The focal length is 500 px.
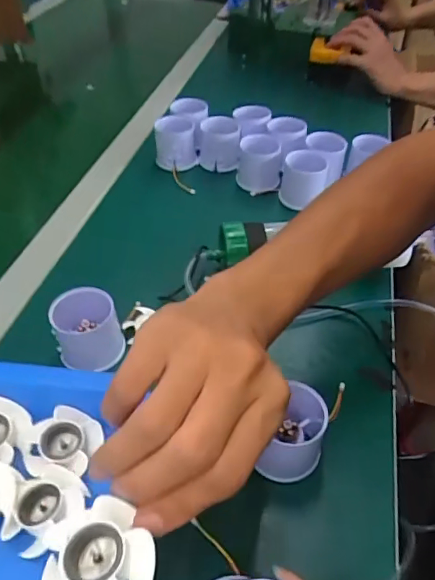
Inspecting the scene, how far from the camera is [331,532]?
341 mm

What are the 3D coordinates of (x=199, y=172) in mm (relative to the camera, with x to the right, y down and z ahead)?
(-24, -157, 670)

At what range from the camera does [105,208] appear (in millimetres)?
562

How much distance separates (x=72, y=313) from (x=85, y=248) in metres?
0.114

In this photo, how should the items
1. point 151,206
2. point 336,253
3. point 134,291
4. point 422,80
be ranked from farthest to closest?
point 422,80
point 151,206
point 134,291
point 336,253

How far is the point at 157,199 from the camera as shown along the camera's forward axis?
60.6 cm

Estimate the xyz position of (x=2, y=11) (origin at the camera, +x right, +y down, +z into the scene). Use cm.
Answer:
(-44.3, -57.5, 106.8)

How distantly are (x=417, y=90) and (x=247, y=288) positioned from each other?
2.180 ft

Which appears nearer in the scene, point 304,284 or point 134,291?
point 304,284

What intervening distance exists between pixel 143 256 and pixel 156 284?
0.034 m

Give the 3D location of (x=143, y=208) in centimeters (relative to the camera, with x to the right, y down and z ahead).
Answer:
(-8.6, -9.5, 58.7)

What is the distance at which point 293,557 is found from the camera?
337 mm

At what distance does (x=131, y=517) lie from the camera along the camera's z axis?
206mm

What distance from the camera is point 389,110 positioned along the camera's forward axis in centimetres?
86.7

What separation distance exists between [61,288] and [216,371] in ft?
1.143

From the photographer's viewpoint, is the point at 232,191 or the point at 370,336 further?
the point at 232,191

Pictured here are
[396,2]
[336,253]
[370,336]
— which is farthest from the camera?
[396,2]

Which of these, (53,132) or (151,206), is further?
(53,132)

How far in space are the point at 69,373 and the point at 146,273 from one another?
24.1cm

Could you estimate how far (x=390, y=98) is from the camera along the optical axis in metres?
0.853

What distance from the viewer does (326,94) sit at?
86.8 centimetres

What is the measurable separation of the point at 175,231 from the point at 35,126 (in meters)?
0.678

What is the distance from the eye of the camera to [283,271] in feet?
0.988
